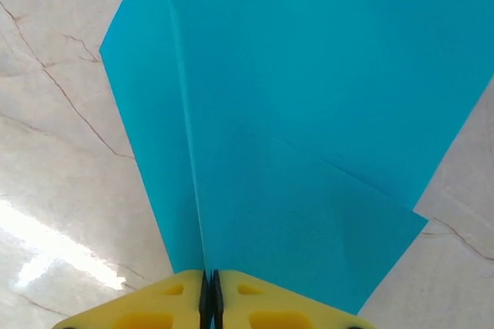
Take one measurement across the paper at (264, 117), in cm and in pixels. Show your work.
Real size ~ 9.3 cm
Edges: (122, 117), (467, 117)
Size in the image = 467 - 122 = 345 px
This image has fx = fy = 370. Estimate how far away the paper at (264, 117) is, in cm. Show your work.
Depth = focal length * real size / size in the image = 370 * 9.3 / 345 = 10.0 cm
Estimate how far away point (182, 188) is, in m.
0.101
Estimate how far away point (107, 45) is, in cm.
9.9
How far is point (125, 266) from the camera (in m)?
0.103
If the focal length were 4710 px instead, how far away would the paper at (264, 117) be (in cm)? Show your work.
Depth = focal length * real size / size in the image = 4710 * 9.3 / 345 = 127.0 cm
